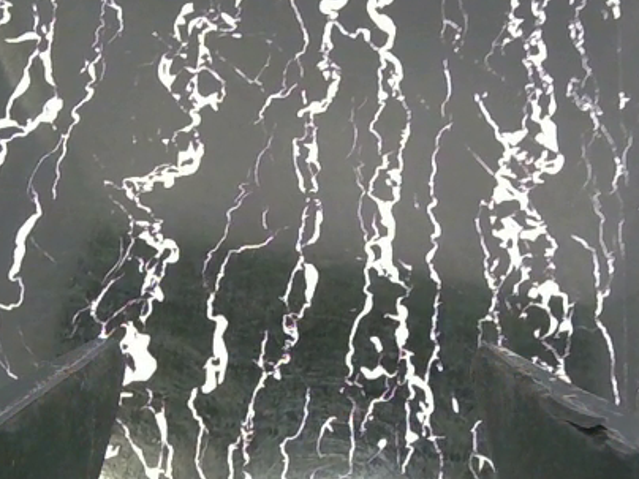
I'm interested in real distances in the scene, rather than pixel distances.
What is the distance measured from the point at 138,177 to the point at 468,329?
10.32 inches

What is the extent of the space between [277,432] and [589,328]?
24.7 centimetres

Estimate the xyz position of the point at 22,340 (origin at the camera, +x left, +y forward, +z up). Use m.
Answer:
(0.192, 0.391, -0.066)

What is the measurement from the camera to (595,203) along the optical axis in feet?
1.647

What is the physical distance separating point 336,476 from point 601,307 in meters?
0.242

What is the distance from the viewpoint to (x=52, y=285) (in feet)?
1.332

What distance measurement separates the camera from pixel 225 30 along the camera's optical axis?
49.8 cm

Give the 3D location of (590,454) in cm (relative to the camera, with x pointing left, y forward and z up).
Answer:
(-4.0, 8.9, -3.2)

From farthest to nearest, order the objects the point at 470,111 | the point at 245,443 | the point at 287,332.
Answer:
the point at 470,111 > the point at 287,332 > the point at 245,443

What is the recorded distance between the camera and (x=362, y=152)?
48.1cm

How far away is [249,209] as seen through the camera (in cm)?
44.9

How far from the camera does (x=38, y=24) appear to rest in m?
0.471

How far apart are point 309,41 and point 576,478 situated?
0.460 metres

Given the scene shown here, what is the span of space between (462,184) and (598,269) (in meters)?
0.125

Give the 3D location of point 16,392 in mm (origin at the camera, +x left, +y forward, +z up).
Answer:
(53, 105, -27)

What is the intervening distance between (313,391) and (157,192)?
179 millimetres

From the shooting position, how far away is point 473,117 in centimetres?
51.0

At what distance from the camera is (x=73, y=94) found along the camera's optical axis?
0.457 meters

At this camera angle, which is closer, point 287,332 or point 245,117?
point 287,332

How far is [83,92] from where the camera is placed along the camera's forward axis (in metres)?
0.458

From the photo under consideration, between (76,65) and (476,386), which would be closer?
(476,386)

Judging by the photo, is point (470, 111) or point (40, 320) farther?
point (470, 111)

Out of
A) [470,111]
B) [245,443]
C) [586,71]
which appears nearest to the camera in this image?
[245,443]
